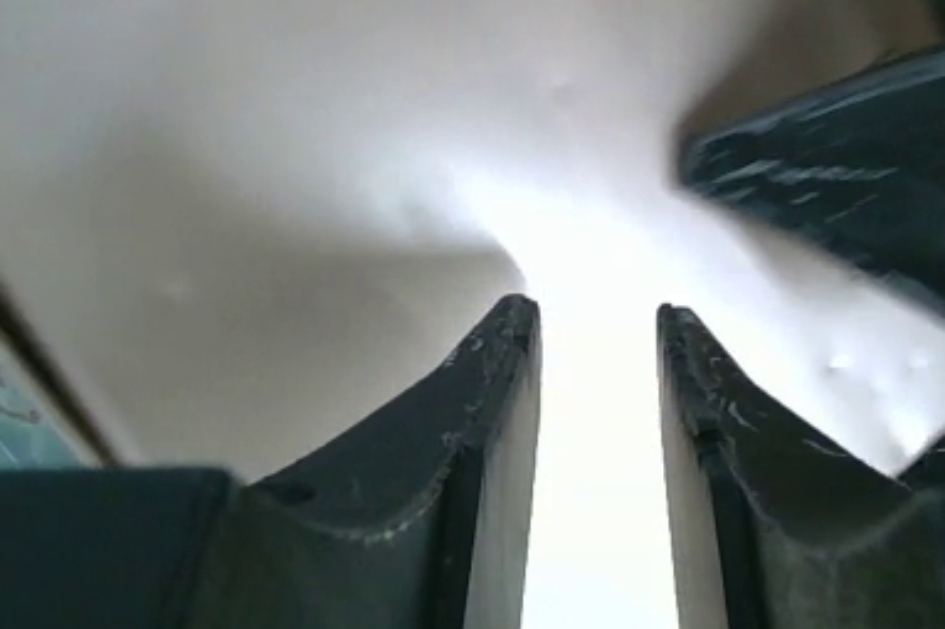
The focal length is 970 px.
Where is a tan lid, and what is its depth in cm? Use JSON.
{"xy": [368, 18], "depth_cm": 16.2}
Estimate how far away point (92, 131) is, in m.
0.144
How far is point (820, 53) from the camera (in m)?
0.203
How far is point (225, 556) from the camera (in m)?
0.037
